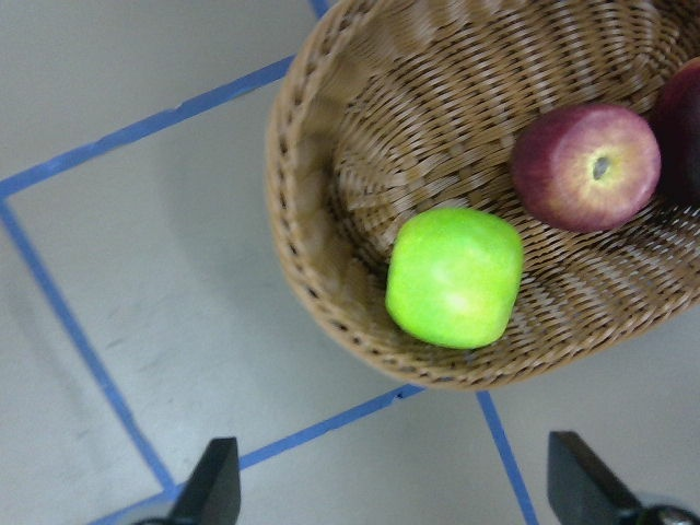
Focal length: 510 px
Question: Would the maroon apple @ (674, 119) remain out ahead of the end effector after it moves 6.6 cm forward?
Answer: Yes.

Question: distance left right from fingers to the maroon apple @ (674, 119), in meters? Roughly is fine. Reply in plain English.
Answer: The sideways correction needed to align the end effector with the maroon apple @ (674, 119) is 0.18 m right.

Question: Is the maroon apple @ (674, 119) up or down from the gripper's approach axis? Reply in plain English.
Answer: For pointing at the maroon apple @ (674, 119), the required vertical shift in the tool frame is up.

